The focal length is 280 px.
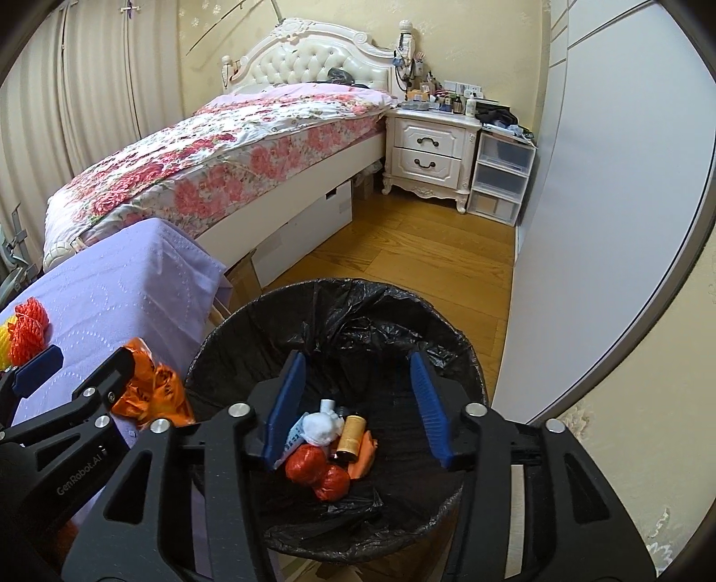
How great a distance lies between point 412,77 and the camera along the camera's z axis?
54.98 inches

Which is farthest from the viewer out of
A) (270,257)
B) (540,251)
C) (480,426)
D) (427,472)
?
(270,257)

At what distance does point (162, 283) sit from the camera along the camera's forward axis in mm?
239

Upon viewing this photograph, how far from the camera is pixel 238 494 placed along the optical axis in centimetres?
4.2

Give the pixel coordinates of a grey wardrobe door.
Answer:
[604, 224]

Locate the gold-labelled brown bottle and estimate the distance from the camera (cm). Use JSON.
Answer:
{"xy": [349, 436], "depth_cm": 25.7}

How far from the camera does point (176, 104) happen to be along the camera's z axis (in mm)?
1998

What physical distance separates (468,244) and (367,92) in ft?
3.200

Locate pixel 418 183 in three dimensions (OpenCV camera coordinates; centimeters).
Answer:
(35.5, -63.2, 153.9)

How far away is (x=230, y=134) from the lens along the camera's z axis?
0.687m

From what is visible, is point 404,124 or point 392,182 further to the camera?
point 392,182

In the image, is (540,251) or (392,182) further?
(392,182)

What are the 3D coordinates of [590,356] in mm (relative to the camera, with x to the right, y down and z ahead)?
(321, 93, 274)

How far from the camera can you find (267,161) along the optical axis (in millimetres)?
792

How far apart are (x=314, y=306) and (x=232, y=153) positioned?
629mm

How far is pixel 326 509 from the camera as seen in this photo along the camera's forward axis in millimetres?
219

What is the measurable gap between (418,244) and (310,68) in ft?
5.325

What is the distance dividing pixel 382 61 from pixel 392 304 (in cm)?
190.6

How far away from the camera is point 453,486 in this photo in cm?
15.4

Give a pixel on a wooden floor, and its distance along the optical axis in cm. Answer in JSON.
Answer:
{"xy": [402, 251], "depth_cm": 126.4}

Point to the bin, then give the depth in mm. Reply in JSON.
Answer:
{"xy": [402, 313], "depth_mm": 288}
